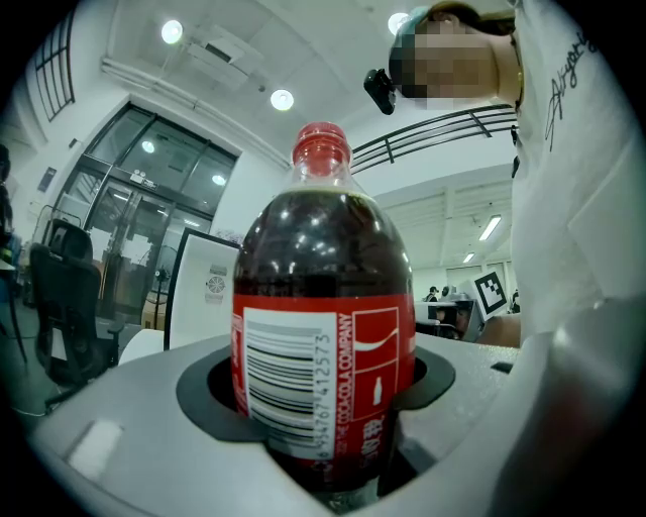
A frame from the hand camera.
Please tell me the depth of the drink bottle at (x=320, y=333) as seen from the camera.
4.8 cm
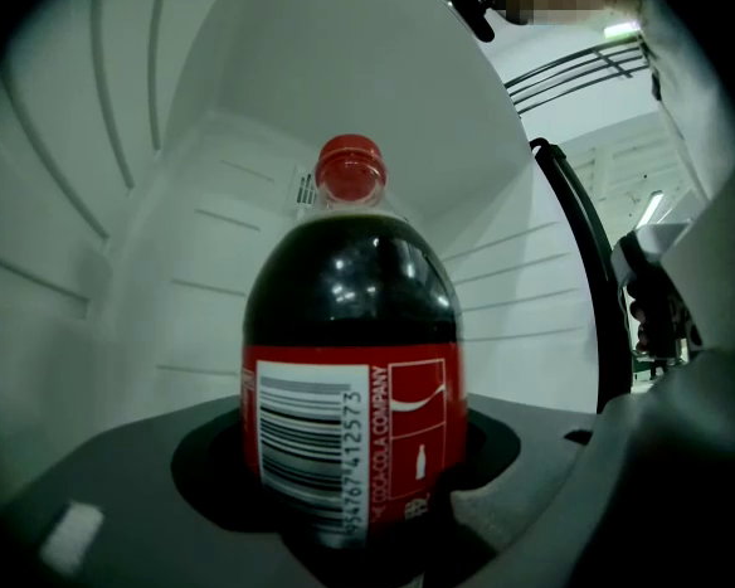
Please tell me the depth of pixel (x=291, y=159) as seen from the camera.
18.0 cm
